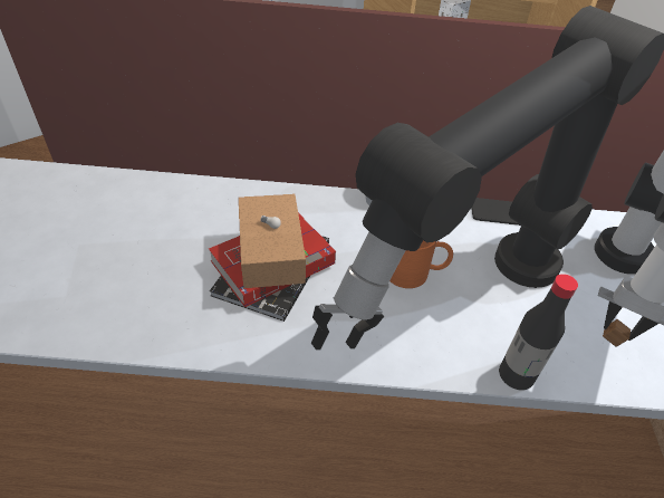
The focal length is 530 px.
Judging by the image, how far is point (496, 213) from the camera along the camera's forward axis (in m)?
1.146

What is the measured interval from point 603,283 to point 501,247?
0.693 ft

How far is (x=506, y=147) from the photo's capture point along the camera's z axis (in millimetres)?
610

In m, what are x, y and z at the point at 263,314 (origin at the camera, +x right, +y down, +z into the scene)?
(-0.120, 0.115, 0.935)

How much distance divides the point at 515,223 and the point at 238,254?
0.593 m

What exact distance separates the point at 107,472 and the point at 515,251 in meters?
1.304

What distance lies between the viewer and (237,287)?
0.925m

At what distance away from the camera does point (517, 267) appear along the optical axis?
0.996 m

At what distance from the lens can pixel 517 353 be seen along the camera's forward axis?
803mm

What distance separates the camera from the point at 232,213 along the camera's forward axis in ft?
3.674

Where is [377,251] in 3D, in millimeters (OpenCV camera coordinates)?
(53, 3, 609)

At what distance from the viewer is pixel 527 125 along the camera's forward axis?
61.6 cm

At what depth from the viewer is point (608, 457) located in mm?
1631

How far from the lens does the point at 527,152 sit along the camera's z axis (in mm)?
1388

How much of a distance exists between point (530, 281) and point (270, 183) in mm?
593

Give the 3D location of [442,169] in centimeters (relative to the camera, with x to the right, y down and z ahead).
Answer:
(11.4, -8.2, 54.2)
